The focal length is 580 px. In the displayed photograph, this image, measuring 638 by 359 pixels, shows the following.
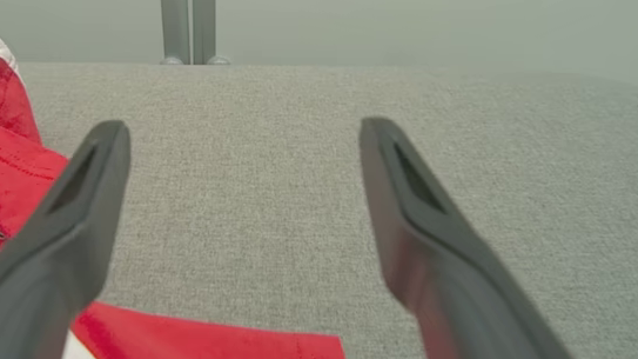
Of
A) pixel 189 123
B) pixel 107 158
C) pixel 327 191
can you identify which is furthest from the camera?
pixel 189 123

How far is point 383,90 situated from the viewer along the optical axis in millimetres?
475

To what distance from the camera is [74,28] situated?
74.1 centimetres

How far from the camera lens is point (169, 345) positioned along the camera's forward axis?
9.74 inches

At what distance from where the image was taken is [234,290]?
0.934 feet

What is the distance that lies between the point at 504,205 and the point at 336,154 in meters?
0.102

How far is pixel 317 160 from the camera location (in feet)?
1.233

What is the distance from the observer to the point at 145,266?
0.287m

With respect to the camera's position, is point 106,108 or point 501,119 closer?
point 106,108

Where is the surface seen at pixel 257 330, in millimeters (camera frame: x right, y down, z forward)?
(-27, 64, 260)

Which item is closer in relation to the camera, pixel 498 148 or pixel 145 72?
pixel 498 148

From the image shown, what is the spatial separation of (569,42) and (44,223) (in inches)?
33.21

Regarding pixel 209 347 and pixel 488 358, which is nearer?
pixel 488 358

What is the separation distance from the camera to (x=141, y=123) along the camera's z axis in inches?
15.47

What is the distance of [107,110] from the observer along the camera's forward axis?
1.325ft

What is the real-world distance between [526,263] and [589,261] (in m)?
0.034

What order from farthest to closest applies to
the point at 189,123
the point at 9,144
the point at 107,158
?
the point at 189,123 → the point at 9,144 → the point at 107,158

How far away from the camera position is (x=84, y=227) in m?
0.082

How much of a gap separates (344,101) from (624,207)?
0.617 feet

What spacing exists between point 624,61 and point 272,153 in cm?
65.1

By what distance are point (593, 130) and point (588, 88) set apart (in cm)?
7.7

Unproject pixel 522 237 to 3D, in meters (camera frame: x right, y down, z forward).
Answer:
(0.108, 0.029, 0.343)

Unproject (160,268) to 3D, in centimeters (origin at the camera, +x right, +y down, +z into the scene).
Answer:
(-7.8, 4.4, 28.7)
